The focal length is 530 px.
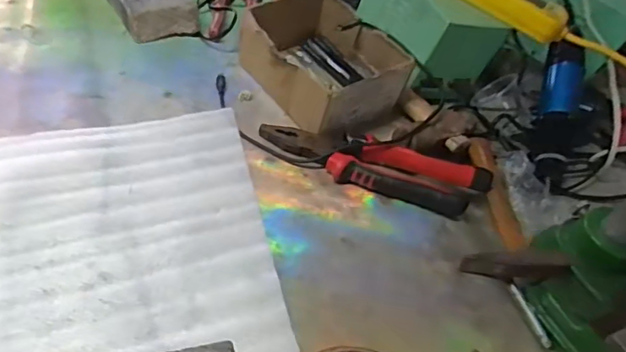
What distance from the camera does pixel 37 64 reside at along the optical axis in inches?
22.05

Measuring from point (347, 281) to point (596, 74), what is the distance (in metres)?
0.475

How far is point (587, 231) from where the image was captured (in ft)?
1.688

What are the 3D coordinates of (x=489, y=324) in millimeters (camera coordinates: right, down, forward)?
(143, 125, 466)

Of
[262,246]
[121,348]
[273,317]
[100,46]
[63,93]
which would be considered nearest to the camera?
[121,348]

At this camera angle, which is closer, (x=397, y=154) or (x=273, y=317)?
(x=273, y=317)

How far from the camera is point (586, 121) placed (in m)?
0.714

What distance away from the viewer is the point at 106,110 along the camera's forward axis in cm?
53.7

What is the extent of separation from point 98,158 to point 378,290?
28.3cm

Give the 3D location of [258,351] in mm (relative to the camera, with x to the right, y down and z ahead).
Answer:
(-42, 132, 388)

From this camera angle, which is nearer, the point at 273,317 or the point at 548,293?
the point at 273,317

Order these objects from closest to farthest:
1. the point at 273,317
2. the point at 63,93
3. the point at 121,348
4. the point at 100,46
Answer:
the point at 121,348 → the point at 273,317 → the point at 63,93 → the point at 100,46

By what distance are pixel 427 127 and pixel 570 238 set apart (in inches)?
6.55

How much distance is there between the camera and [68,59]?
0.580 metres

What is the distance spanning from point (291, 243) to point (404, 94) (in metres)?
0.253

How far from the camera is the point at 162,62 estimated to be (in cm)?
62.1

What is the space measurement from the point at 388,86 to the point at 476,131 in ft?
0.432

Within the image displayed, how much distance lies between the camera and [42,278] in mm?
390

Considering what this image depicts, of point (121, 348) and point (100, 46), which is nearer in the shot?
point (121, 348)

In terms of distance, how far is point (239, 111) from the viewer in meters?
0.579

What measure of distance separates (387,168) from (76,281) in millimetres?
334

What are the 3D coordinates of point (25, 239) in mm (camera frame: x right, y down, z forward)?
(-240, 52, 407)

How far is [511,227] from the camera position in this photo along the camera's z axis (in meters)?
0.528
